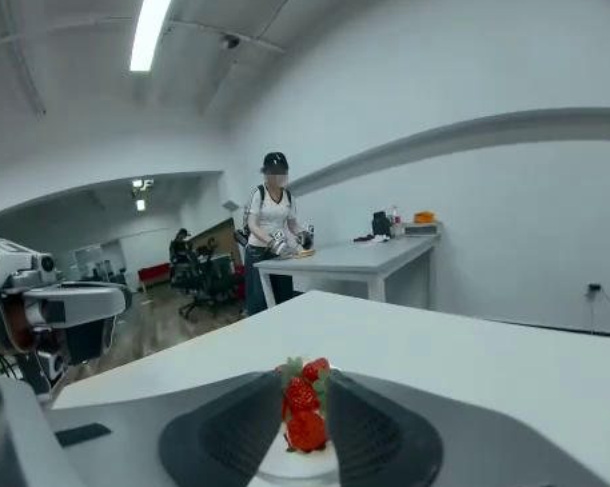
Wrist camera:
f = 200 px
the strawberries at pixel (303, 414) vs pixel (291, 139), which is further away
pixel (291, 139)
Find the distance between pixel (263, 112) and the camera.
2.40 m
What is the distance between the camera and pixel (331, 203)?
2.09 m
